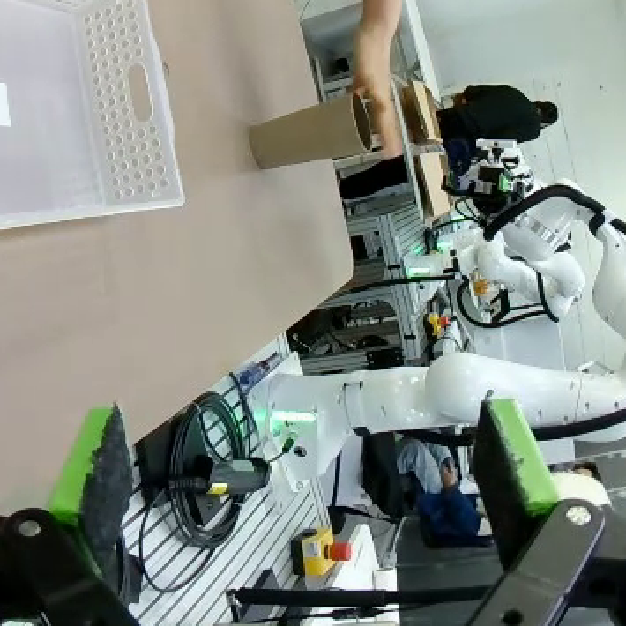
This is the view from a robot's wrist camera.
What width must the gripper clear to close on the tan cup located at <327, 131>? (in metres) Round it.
0.07 m
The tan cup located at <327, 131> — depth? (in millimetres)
841 mm
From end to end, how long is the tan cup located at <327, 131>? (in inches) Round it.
7 in
